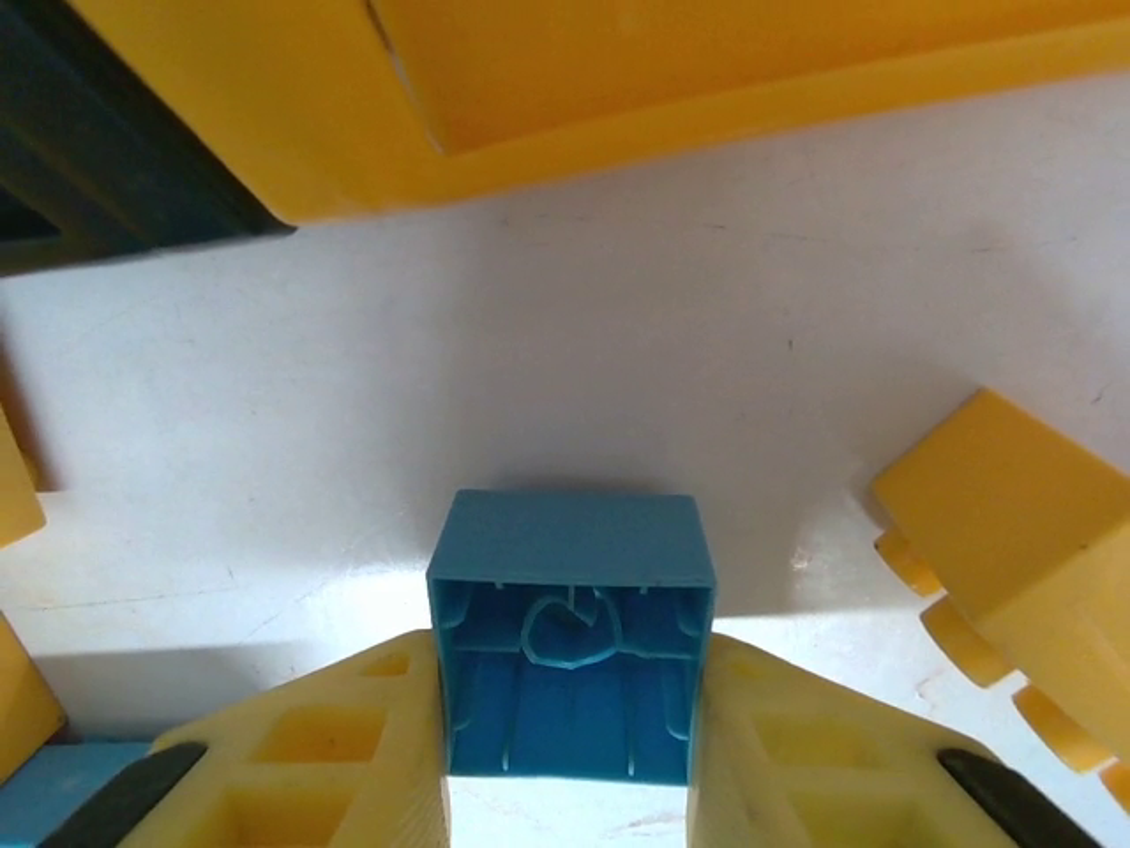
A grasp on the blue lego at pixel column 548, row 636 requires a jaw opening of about 32 millimeters.
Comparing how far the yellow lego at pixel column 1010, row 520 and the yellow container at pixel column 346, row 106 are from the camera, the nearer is the yellow container.
